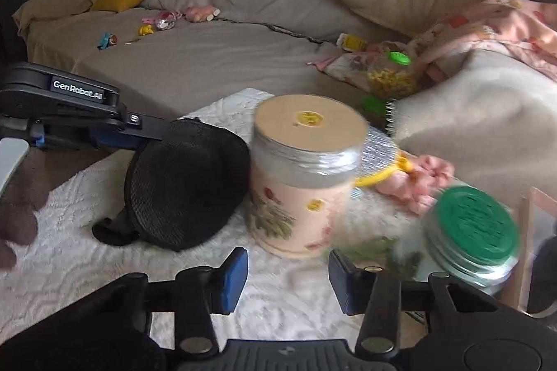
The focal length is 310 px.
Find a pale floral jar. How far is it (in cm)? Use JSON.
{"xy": [303, 188], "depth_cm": 18.0}
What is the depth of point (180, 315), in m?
0.07
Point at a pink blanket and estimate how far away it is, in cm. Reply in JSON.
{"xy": [530, 31], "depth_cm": 33.3}
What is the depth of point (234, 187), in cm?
24.4
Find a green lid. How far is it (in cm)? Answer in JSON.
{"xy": [474, 233], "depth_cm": 15.3}
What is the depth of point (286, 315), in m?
0.19
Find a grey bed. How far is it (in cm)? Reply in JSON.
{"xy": [199, 48], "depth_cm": 77.2}
